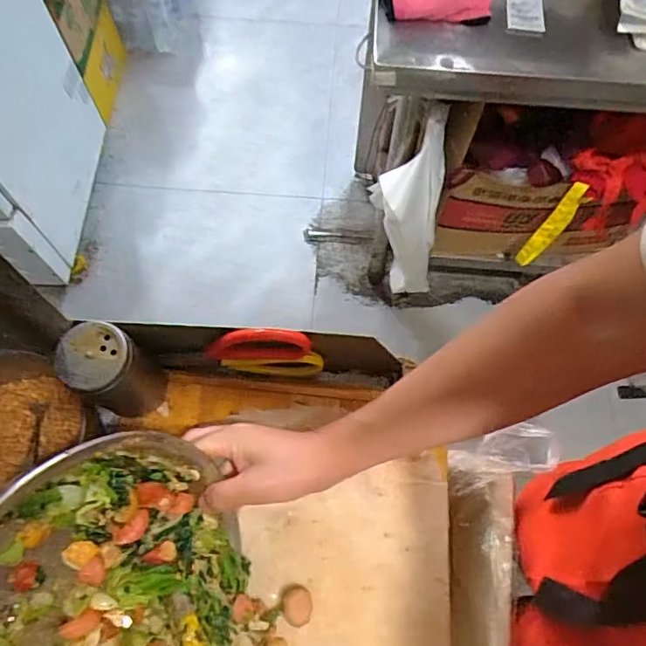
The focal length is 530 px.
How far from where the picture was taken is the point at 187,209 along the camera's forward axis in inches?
58.49

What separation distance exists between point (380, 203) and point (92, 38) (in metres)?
0.89

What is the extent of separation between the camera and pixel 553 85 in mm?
777

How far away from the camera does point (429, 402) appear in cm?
38.9

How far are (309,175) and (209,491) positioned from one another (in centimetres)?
129.4

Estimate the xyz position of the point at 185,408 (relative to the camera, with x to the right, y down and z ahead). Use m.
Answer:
(-0.141, 0.087, 0.541)

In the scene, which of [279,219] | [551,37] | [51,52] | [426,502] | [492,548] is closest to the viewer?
[426,502]

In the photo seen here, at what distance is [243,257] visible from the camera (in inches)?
57.70

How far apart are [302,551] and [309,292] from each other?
1.00 meters

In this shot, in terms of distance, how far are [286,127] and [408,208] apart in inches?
29.89

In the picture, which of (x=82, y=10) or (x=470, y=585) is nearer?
(x=470, y=585)

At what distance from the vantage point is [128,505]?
409 mm

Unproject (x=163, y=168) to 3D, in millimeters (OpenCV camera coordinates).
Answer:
(-454, -442, 1505)

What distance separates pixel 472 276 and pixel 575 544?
105.0 centimetres

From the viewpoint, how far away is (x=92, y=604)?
0.42m

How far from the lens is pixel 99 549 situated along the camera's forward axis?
0.42 metres

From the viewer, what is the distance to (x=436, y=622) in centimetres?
46.7

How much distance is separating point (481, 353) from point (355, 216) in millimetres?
1218

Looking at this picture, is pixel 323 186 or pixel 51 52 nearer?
pixel 51 52

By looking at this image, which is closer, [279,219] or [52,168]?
[52,168]

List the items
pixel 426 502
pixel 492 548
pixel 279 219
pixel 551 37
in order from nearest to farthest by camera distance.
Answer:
pixel 426 502 → pixel 492 548 → pixel 551 37 → pixel 279 219

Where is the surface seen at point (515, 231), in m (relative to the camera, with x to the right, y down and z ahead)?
(0.441, -0.209, 1.210)

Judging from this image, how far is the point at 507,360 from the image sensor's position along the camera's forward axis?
36.2cm
